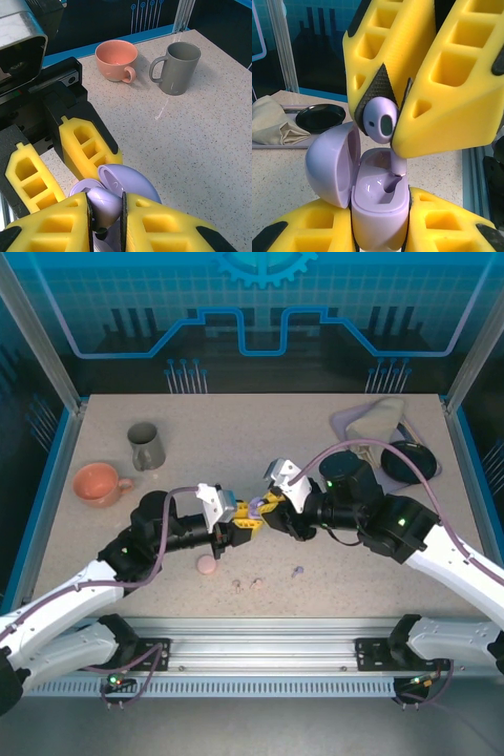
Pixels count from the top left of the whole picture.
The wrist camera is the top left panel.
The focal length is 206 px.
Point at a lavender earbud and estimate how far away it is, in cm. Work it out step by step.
Position in the image: (104, 201)
Edge pixels: (102, 187), (109, 226)
Size in the image = sqrt((109 - 102)^2 + (226 - 187)^2) = 40 px
Actual size ≈ 1.6 cm
Depth = focal length * actual size / size in the image = 206 * 1.6 / 40 = 8.2 cm
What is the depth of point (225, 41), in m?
0.669
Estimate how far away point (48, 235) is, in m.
0.058
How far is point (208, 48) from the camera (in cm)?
69.3
